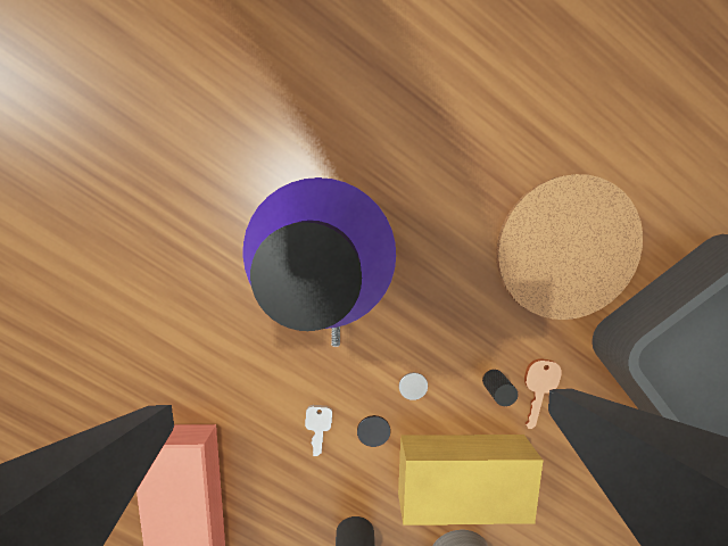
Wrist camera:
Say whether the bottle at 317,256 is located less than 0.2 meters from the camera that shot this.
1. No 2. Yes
2.
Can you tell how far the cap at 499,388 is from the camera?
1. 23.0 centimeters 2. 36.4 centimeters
1.
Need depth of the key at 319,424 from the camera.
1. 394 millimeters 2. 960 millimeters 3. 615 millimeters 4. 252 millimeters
4.
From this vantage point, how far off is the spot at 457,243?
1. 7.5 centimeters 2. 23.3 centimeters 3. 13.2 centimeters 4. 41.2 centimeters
2.
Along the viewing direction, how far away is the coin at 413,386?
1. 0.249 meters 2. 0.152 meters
1.
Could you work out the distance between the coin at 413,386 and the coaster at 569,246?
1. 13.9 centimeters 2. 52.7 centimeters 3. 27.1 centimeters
1.
